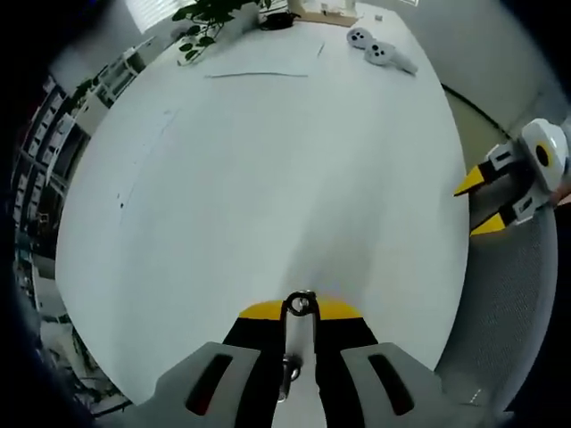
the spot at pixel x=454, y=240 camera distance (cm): 19.9
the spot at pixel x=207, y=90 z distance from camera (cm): 30.8
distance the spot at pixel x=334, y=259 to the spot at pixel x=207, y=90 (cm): 41.1
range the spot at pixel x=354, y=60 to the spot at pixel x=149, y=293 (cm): 61.3
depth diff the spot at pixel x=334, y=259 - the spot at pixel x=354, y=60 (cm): -10.1
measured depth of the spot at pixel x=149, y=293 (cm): 20.8
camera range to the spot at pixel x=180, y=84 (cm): 33.6
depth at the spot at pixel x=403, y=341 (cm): 17.3
